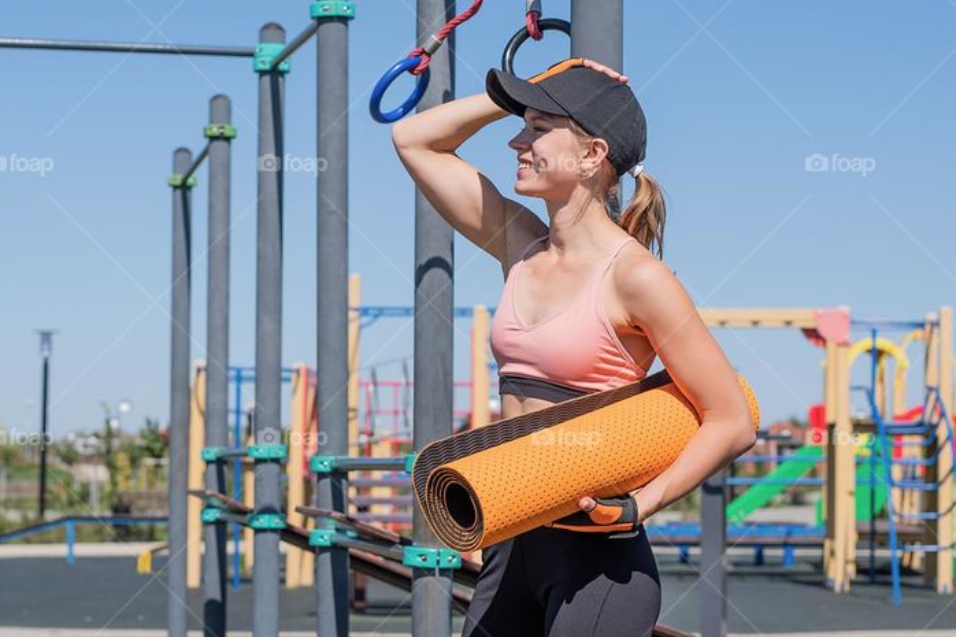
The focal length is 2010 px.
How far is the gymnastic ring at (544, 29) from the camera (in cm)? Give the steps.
Opposite edges: (500, 64), (569, 21)
Physical size ≈ 16.5 cm
Apparent size = √((569 − 500)² + (64 − 21)²) = 81 px
Depth = focal length × physical size / apparent size = 2010 × 16.5 / 81 = 409.4 cm
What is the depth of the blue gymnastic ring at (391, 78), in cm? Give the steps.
Opposite edges: (369, 112), (430, 63)
Physical size ≈ 17.9 cm
Apparent size = √((430 − 369)² + (112 − 63)²) = 78 px
Depth = focal length × physical size / apparent size = 2010 × 17.9 / 78 = 461.3 cm
